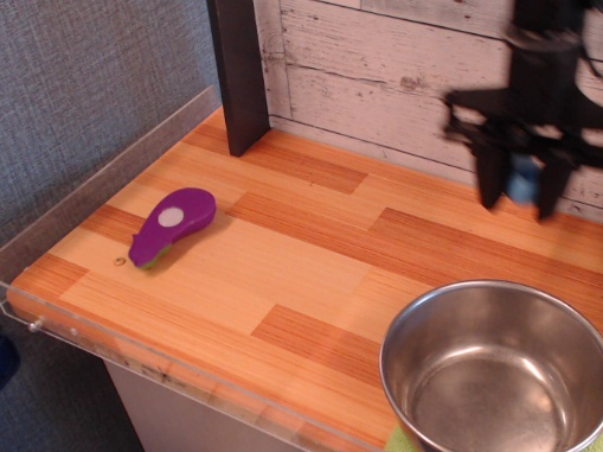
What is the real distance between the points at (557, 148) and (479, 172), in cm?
4.7
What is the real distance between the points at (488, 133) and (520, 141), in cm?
1.9
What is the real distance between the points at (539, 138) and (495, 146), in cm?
2.5
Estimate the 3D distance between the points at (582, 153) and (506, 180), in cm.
6.0
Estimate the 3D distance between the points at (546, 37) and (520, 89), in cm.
3.2
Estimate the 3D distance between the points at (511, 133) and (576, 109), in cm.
3.8
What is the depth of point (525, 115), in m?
0.380
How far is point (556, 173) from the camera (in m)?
0.393
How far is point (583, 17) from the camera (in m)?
0.356
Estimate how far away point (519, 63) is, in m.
0.361
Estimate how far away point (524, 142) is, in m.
0.399
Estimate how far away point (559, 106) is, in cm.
37.4
